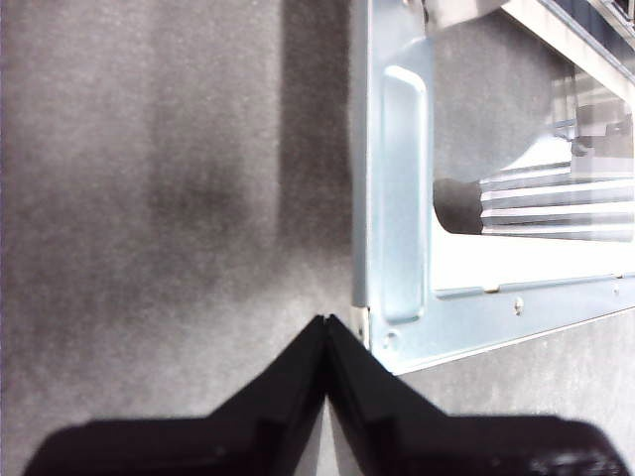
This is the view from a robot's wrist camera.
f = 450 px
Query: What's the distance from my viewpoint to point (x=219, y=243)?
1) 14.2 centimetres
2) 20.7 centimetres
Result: 1) 14.2 centimetres
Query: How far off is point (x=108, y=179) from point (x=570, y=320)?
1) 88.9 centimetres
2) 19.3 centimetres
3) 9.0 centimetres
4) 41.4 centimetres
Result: 2) 19.3 centimetres
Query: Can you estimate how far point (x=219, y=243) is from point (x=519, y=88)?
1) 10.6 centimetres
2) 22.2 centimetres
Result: 2) 22.2 centimetres
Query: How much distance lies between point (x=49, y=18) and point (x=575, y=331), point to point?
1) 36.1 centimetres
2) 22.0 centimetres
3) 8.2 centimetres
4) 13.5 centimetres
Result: 1) 36.1 centimetres
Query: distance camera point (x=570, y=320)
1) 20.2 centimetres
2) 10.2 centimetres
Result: 1) 20.2 centimetres
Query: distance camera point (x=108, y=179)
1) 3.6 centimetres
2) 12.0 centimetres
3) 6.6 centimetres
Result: 2) 12.0 centimetres
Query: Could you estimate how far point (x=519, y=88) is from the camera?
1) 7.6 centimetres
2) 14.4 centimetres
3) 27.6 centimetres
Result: 3) 27.6 centimetres
